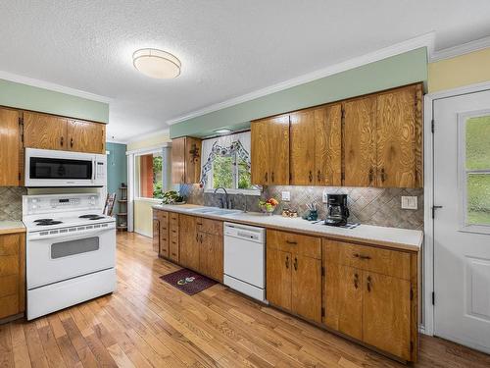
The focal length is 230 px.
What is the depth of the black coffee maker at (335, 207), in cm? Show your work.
Opposite edges: (337, 193), (337, 226)
Actual size ≈ 33.8 cm
Apparent size = 226 - 193 = 33 px
Distance = focal length * actual size / apparent size = 230 * 33.8 / 33 = 235.6 cm
